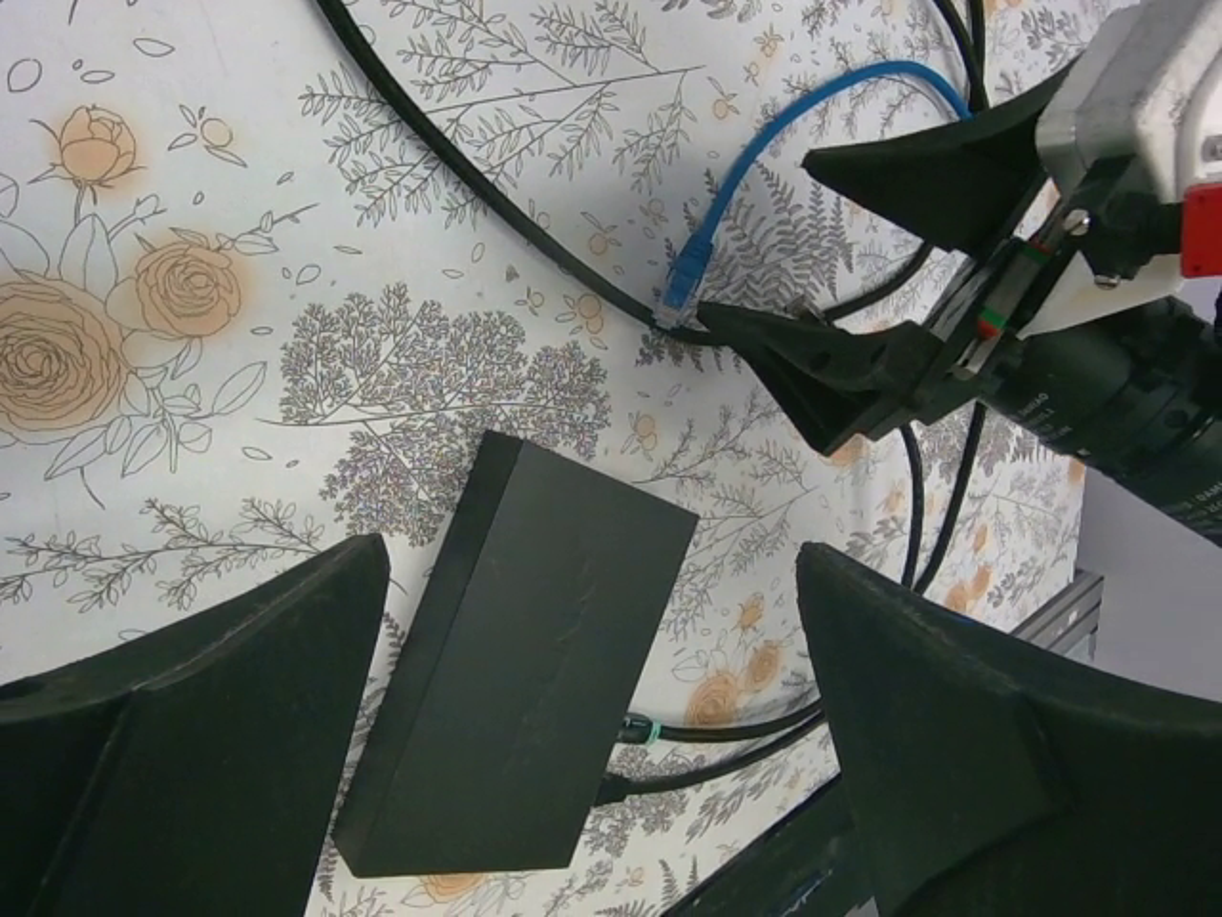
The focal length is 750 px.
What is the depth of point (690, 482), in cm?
34.9
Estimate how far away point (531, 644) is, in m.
0.276
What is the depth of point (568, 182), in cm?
27.8
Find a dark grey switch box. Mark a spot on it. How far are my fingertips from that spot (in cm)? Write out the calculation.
Where the fingertips would meet: pixel (589, 556), depth ≈ 14.9 cm
Dark grey switch box: pixel (554, 577), depth ≈ 27.7 cm
Ahead = object depth - fingertip depth = 27.7 - 14.9 = 12.8 cm
Right of the fingertips ≈ -1.4 cm
Down from the fingertips ≈ 2.3 cm
Total distance = √(ahead² + right² + down²) = √(12.8² + (-1.4)² + 2.3²) = 13.1 cm
